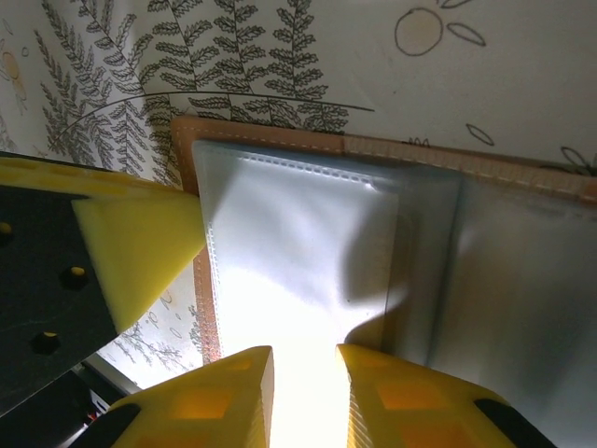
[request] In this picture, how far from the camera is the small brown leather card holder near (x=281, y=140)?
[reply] Close to 3.6 inches.
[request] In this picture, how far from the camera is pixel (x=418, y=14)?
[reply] Close to 2.5 inches.
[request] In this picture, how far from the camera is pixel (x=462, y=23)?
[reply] Close to 2.4 inches.
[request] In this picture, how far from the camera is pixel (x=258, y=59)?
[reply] Close to 3.4 inches.
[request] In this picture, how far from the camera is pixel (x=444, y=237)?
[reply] Close to 3.0 inches.
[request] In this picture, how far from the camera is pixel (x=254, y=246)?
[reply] Close to 4.0 inches.
